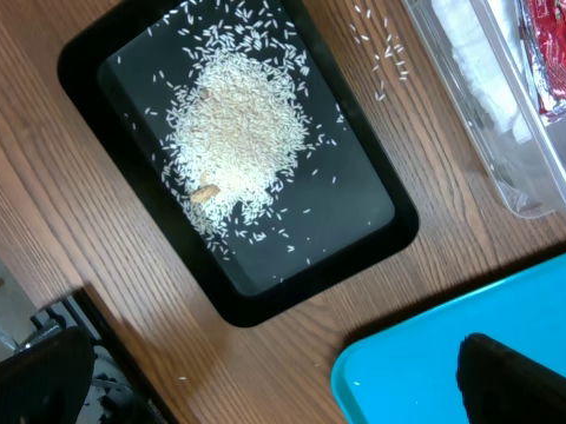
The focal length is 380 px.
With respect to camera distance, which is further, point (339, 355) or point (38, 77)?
point (339, 355)

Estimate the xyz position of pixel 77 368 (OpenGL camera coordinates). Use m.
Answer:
(-0.048, -0.036, -0.088)

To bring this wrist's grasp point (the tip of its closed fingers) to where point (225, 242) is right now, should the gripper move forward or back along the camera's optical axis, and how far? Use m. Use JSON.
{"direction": "forward", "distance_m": 0.259}

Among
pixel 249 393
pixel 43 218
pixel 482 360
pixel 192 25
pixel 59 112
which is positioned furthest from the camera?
pixel 249 393

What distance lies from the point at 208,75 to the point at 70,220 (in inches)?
7.44

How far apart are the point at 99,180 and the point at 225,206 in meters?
0.119

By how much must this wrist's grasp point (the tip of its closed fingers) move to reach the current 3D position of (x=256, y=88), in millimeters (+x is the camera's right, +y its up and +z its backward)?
(-20, 137, -224)

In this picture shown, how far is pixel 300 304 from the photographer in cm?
36.8

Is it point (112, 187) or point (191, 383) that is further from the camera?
point (191, 383)

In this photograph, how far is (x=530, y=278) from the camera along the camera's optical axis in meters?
0.349

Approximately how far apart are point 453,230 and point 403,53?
0.519ft

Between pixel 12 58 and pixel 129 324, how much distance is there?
0.265m

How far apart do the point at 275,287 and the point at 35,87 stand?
0.913 ft

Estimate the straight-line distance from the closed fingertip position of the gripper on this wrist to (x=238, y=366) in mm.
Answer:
321

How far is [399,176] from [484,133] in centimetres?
7.6

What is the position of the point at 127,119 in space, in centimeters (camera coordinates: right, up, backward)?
(-13.5, 8.1, -33.1)

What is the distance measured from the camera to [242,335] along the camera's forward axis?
379 millimetres

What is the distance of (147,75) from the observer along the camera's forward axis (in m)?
0.321

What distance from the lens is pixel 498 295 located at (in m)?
0.354

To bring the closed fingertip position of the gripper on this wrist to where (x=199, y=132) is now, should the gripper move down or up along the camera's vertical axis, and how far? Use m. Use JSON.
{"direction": "up", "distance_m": 0.103}

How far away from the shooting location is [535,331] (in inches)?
14.23

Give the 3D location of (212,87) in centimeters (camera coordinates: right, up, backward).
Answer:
(-5.9, 10.4, -32.1)

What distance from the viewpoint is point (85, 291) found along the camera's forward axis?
1.230ft

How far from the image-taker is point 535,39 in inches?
10.33

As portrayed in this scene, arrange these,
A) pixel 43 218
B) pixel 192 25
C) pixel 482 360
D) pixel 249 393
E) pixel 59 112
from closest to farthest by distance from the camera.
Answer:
pixel 482 360 < pixel 192 25 < pixel 59 112 < pixel 43 218 < pixel 249 393

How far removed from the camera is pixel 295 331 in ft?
1.231

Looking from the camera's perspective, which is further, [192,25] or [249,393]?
[249,393]
